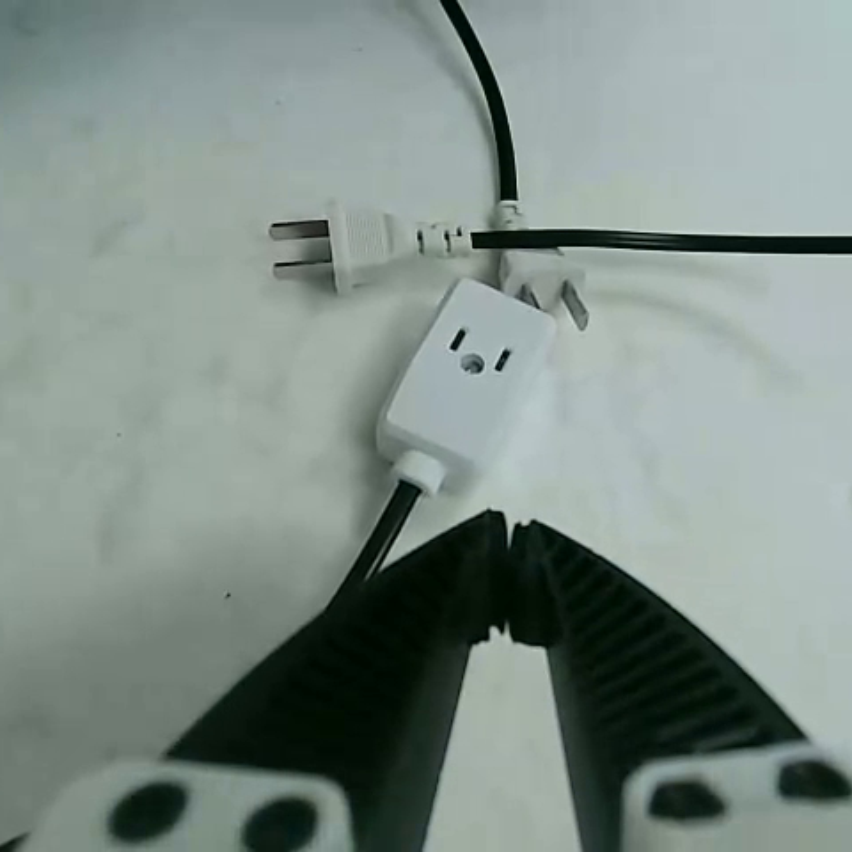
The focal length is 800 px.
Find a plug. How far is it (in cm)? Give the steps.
Position in the image: (449, 412)
Edge pixels: (412, 362), (516, 420)
Size in pixels = √((516 − 412)² + (420 − 362)²) = 119 px
True size ≈ 2.8 cm
Depth = focal length × true size ÷ size in pixels = 800 × 2.8 ÷ 119 = 18.8 cm
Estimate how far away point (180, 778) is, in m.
0.076
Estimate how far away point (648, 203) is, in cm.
25.8
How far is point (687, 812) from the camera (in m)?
0.075
